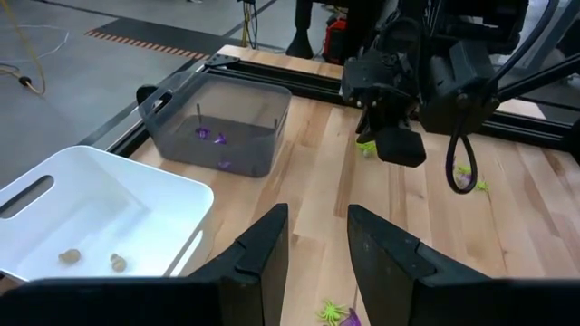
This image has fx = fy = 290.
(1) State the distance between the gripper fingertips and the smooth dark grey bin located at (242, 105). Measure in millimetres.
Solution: 435
